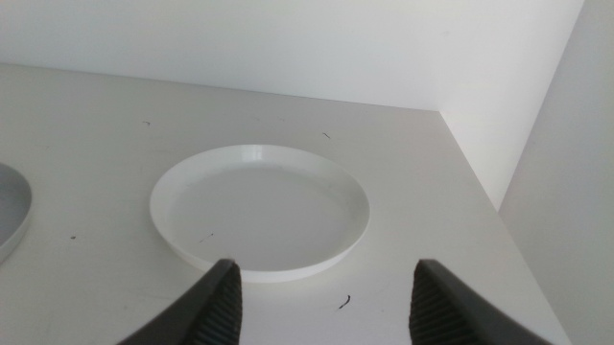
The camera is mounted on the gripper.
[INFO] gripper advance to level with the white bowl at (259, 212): 24.8 cm
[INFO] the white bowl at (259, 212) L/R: left
